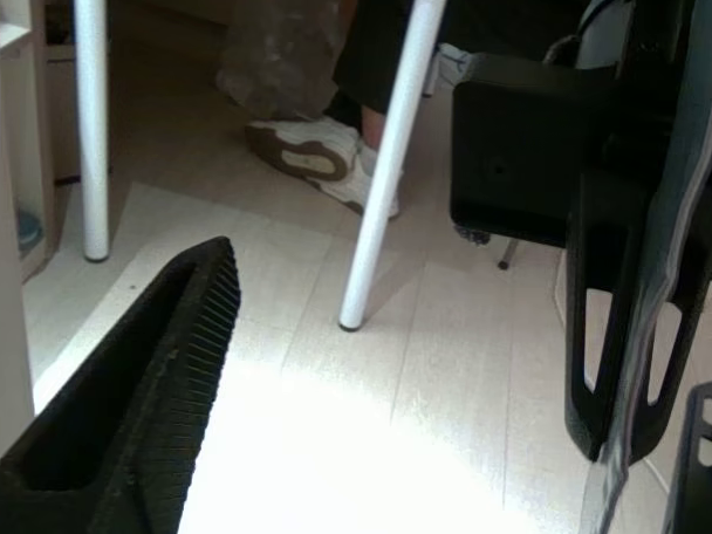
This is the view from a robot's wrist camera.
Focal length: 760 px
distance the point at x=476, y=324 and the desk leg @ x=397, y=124 Around 0.49 metres, point to point.
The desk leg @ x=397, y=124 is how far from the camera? 1.14 metres.
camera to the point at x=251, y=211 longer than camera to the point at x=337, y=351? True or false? true
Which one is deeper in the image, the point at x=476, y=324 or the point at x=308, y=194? My answer is the point at x=308, y=194.
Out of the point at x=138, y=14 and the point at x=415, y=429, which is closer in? The point at x=415, y=429 is in front.
